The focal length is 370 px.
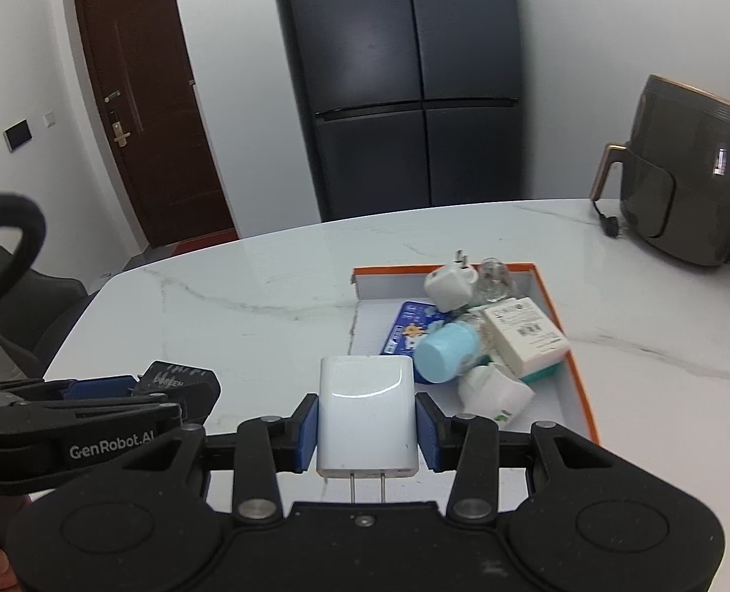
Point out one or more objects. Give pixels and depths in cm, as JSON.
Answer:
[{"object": "white charger", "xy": [366, 417], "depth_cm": 12.4}, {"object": "orange-rimmed tray", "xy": [582, 397], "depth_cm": 27.1}]

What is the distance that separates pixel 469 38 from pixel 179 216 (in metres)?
2.094

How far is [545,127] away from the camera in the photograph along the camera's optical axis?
1178 millimetres

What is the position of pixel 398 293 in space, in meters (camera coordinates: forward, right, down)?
(0.468, 0.042, -0.004)

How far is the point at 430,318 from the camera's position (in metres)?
0.389

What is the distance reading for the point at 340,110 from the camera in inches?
48.24

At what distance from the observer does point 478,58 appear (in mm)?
1120

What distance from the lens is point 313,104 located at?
1.200 meters

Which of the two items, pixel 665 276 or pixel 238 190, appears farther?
pixel 238 190

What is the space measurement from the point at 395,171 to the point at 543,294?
3.611 ft

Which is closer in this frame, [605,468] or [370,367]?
[605,468]

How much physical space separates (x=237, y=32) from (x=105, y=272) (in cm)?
173.1

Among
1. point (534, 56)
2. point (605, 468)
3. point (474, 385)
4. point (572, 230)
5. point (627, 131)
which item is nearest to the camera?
point (605, 468)

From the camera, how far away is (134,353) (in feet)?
1.525

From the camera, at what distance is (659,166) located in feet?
1.357

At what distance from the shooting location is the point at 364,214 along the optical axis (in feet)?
4.838

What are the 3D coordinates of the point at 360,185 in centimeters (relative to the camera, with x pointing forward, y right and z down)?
(139.7, -1.7, -43.1)

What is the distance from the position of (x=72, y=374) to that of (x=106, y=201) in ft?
6.978
